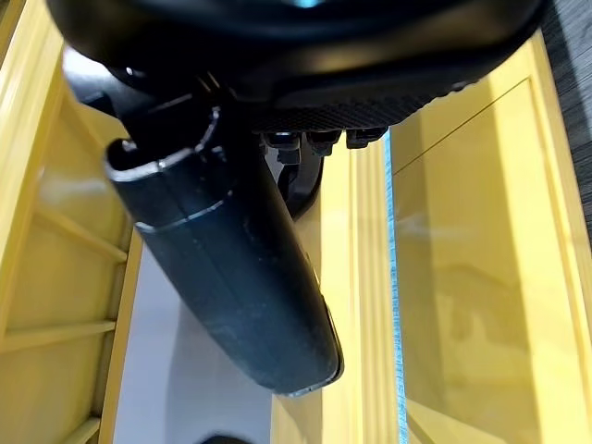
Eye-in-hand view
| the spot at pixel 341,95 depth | 0.06 m |
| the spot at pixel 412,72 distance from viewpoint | 0.05 m |
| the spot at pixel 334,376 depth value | 0.09 m |
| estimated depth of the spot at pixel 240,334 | 0.07 m |
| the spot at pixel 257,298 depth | 0.06 m |
